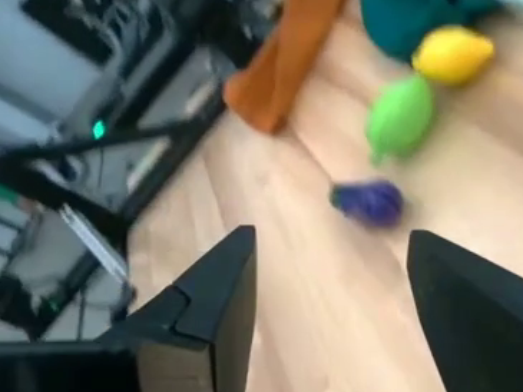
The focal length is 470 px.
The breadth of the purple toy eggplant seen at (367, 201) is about 3.3 cm.
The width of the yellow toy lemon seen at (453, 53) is 5.0 cm.
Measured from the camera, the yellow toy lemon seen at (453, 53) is 36.2 cm away.
